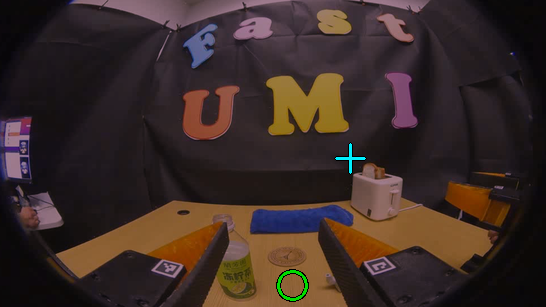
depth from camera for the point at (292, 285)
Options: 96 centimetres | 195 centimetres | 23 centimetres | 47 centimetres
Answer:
23 centimetres
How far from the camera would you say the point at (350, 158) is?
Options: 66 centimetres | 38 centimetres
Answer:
66 centimetres
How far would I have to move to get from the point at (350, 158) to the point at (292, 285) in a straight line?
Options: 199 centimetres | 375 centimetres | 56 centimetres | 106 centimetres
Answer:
56 centimetres
